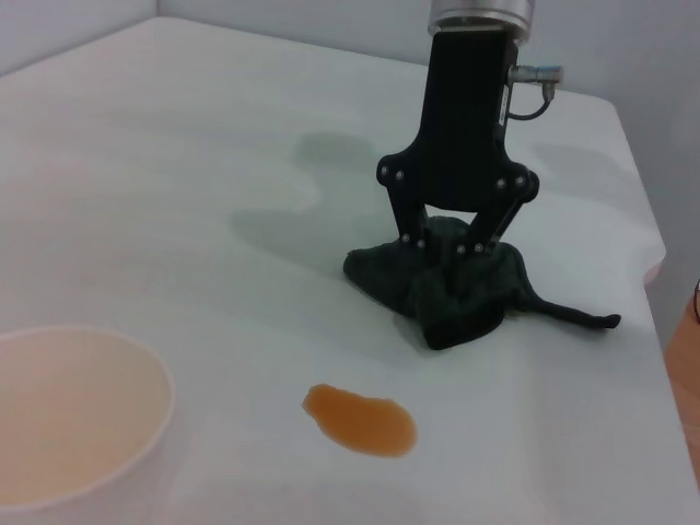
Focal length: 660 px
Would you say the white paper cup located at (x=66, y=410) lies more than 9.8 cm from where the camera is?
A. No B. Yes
B.
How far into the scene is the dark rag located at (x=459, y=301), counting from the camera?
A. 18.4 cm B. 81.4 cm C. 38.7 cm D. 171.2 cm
C.
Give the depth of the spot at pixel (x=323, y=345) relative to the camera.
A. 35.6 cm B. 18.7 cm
A.
